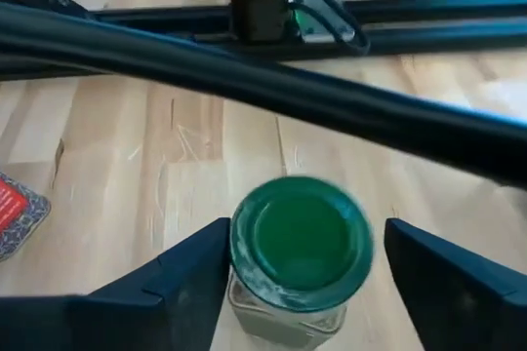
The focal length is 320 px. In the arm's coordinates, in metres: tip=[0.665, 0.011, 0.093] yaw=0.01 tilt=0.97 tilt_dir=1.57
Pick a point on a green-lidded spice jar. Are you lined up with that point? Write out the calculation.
Green-lidded spice jar: pixel (302, 234)
Going straight down, the gripper lands at: (310, 230)
Offset right in the image: about -0.004 m
Offset up in the image: about -0.006 m
Image right, in the arm's axes = (cos(yaw), sin(yaw)) = (cos(0.01), sin(0.01)) = (1.000, 0.010)
Image up, in the arm's axes = (-sin(yaw), cos(yaw)) = (-0.010, 1.000)
Move = offset right * image right + offset up * image up = -0.004 * (1.000, 0.010) + (-0.006) * (-0.010, 1.000) = (-0.004, -0.006) m
Target = tip + move = (0.665, 0.011) + (-0.004, -0.006) = (0.661, 0.005) m
Length of the move = sqrt((-0.004)^2 + (-0.006)^2) = 0.007 m
Lined up (within 0.02 m)? 0.007 < 0.02, so yes
